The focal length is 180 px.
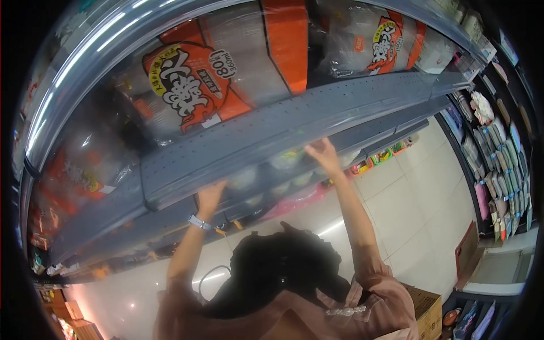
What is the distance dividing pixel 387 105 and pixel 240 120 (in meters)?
0.360

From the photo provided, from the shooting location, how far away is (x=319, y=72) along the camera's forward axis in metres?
0.351

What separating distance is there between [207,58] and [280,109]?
0.600 feet

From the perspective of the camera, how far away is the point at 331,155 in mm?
458

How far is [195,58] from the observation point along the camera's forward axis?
17.6 centimetres

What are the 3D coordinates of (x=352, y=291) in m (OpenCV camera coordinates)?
(0.111, 0.169, 0.203)

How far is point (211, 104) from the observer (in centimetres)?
25.4

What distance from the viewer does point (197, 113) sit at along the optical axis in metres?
0.258

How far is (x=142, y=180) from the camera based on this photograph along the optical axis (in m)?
0.294

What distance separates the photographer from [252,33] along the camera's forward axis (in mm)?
183

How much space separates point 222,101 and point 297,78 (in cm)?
13.7

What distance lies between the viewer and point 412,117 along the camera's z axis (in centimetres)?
73.2

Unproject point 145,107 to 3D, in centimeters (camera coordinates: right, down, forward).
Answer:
(-21.4, -11.5, 20.4)

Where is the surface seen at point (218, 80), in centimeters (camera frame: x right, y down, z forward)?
(-8.9, -14.7, 22.3)

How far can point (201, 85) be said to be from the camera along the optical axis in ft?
0.719

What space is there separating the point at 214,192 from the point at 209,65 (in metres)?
0.303

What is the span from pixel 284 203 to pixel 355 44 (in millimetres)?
1014
